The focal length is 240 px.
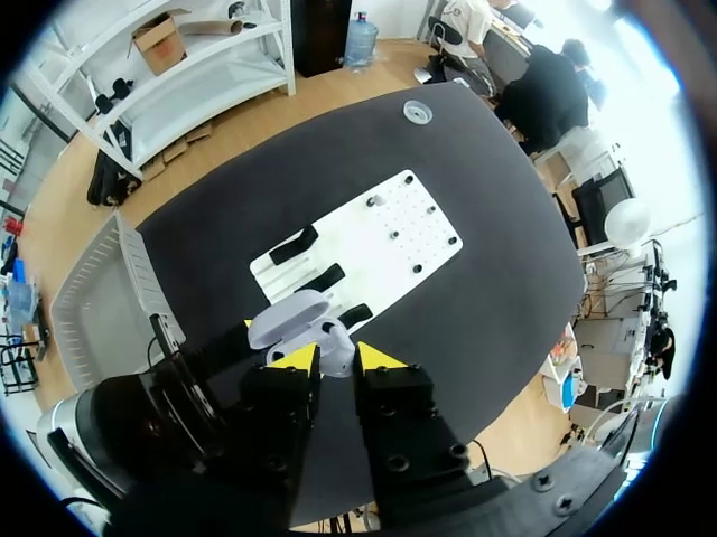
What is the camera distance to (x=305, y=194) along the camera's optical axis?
0.35 meters

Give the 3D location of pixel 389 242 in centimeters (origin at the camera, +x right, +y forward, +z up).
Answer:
(6.5, 34.2, 2.8)

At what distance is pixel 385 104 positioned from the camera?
40.1 centimetres

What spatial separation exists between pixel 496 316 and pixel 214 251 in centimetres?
48.0

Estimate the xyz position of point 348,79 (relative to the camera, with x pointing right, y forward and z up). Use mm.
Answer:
(29, 1309, 1278)

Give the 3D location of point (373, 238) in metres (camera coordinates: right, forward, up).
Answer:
(0.041, 0.340, 0.032)

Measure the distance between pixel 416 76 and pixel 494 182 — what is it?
1.60 meters

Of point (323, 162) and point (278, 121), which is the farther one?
point (278, 121)

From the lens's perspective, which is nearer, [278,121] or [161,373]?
[161,373]

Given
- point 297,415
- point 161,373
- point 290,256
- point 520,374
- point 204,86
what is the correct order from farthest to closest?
point 204,86 → point 520,374 → point 290,256 → point 161,373 → point 297,415

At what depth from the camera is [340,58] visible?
1.22 meters

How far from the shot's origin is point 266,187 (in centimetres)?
34.4

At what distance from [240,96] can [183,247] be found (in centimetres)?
124.0

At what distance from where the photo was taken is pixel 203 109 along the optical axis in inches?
39.61

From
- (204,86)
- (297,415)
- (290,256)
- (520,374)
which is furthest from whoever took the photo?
(204,86)

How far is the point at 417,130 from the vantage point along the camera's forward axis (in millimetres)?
396

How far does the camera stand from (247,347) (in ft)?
0.42

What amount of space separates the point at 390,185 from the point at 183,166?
1353mm

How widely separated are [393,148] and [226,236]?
31.6 centimetres

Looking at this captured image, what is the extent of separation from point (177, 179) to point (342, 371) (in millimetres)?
1483

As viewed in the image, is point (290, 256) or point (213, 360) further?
point (290, 256)

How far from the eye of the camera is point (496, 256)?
1.211 feet

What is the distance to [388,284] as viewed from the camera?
0.33 metres
